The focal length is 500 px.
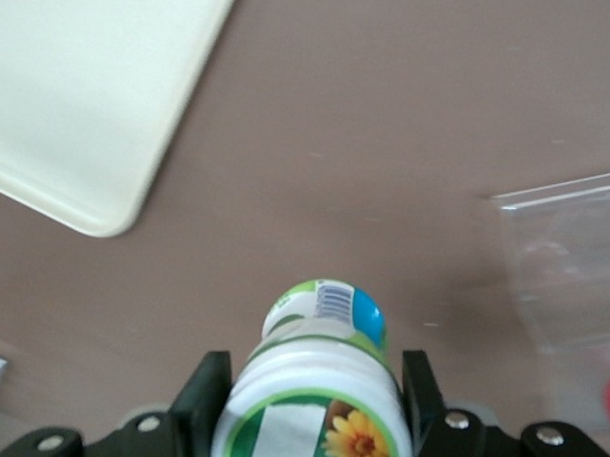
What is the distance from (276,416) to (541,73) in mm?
331

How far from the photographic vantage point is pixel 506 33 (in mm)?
347

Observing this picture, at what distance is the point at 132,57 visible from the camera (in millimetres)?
381

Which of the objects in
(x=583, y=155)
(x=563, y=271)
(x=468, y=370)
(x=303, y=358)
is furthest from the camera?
(x=468, y=370)

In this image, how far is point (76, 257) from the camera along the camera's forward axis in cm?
44.3

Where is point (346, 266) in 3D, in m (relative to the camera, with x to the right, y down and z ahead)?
(0.035, 0.032, 0.420)

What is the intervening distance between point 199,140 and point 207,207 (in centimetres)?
5.4

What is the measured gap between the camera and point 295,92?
1.240ft

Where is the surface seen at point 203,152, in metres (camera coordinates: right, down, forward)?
(-0.079, -0.061, 0.401)

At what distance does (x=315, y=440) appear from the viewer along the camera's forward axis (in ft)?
0.431

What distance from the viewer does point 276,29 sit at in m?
0.364

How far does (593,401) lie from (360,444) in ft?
1.319

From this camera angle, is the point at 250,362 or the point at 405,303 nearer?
the point at 250,362

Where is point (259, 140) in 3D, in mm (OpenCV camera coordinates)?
(-35, -69, 393)

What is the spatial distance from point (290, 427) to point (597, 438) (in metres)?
0.437

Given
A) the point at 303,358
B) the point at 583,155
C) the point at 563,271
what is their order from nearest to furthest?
the point at 303,358, the point at 583,155, the point at 563,271

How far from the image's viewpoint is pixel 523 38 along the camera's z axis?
1.137 feet

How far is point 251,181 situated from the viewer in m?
0.405

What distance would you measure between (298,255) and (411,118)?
0.144 m

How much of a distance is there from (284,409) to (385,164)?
284 mm

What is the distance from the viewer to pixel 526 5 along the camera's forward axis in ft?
1.113

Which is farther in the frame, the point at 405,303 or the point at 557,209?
the point at 405,303

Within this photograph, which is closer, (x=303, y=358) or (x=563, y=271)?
(x=303, y=358)
